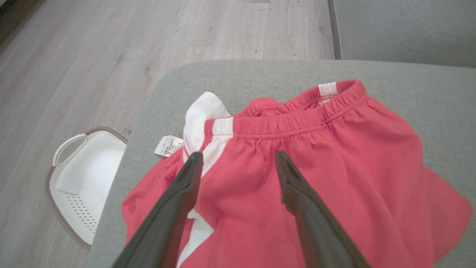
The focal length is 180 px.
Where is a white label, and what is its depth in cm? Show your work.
Position in the image: (169, 145)
Opposite edges: (165, 156), (172, 135)
Apparent span = sqrt((172 - 165)^2 + (156 - 135)^2) = 22 px
Physical span: about 3.0 cm
Distance = focal length * physical span / apparent span = 180 * 3.0 / 22 = 24.5 cm
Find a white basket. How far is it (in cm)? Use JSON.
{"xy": [85, 178], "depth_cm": 53.9}
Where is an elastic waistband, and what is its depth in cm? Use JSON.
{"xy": [290, 125], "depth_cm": 19.2}
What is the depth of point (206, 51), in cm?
86.1
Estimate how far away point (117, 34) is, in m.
1.009
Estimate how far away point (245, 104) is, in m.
0.256
